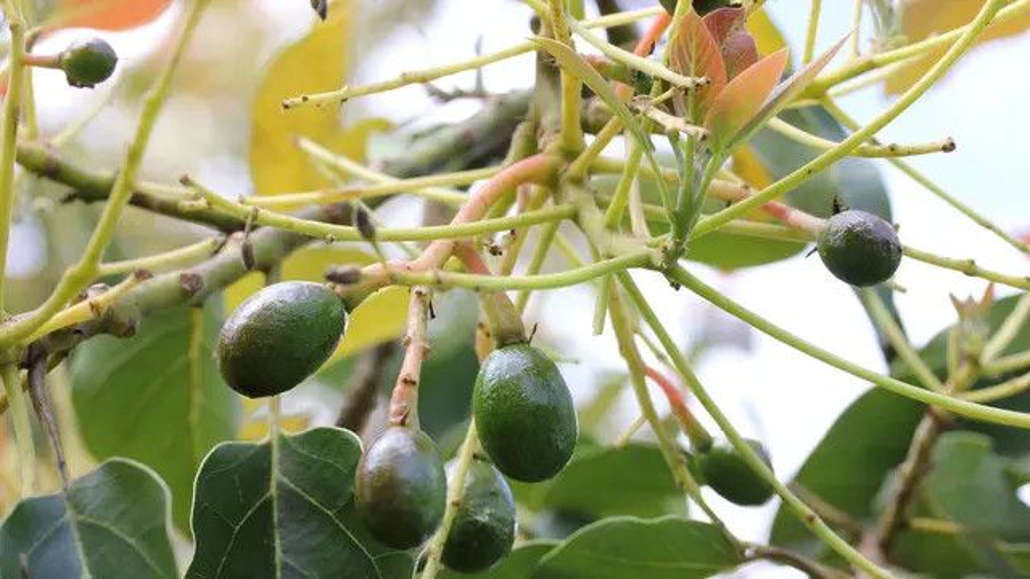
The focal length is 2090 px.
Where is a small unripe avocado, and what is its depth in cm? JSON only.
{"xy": [523, 414], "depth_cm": 39.6}
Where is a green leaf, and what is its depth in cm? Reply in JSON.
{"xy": [156, 398], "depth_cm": 62.1}
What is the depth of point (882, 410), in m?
0.602
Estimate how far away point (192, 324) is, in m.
0.610
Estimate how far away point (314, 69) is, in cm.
67.4
